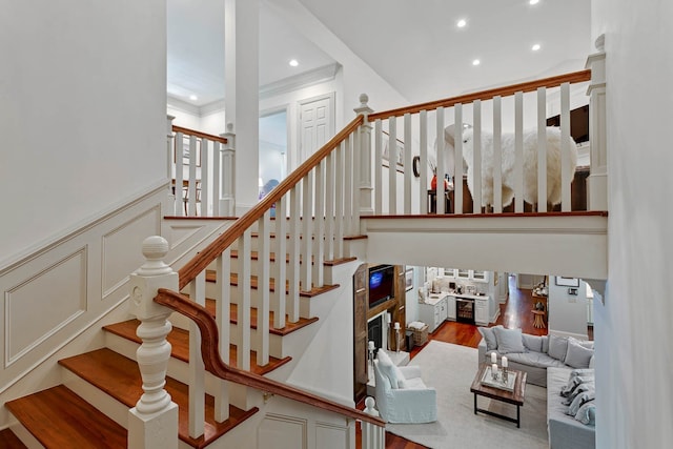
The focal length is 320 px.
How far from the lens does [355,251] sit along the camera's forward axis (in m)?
2.33

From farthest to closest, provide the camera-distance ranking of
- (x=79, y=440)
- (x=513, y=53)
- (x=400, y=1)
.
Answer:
(x=513, y=53)
(x=400, y=1)
(x=79, y=440)

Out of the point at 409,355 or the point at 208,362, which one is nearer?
the point at 208,362

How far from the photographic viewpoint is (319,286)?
6.61 feet

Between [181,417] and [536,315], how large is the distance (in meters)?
9.69

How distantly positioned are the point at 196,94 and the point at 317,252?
5.15m

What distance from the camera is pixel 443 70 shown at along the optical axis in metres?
5.55

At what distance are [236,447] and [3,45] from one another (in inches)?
95.4

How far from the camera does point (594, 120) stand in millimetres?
1701

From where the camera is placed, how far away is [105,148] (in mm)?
2189

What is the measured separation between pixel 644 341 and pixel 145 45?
325 centimetres

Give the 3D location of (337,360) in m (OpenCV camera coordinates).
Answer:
(0.00, 0.93, 2.18)

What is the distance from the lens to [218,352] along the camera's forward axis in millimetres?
1175

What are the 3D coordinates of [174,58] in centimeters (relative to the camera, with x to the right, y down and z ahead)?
(-237, -242, 464)

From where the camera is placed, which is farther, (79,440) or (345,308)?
(345,308)

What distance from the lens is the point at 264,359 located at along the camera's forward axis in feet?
5.14

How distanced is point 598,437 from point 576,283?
5.92m

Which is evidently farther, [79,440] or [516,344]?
[516,344]

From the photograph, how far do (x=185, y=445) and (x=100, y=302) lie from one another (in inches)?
54.0

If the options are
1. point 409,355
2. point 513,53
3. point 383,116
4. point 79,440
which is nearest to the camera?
point 79,440

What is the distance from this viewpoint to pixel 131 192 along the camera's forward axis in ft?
7.61

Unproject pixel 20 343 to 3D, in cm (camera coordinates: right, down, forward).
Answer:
(-178, 67, 179)

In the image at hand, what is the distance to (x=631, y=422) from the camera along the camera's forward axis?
1107 millimetres
